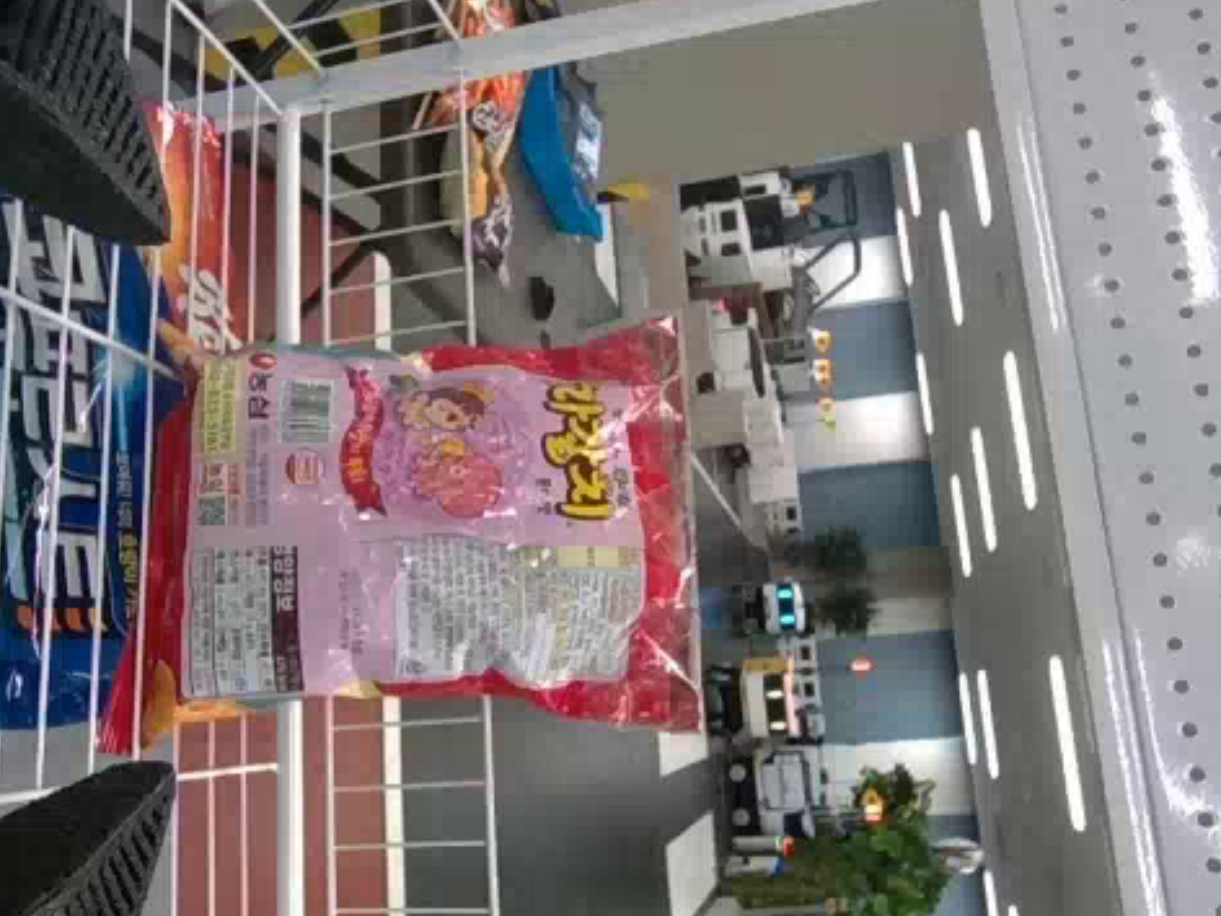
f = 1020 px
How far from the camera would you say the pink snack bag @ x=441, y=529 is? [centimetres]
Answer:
Around 38.1 cm
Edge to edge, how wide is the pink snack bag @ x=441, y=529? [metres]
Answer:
Around 0.197 m
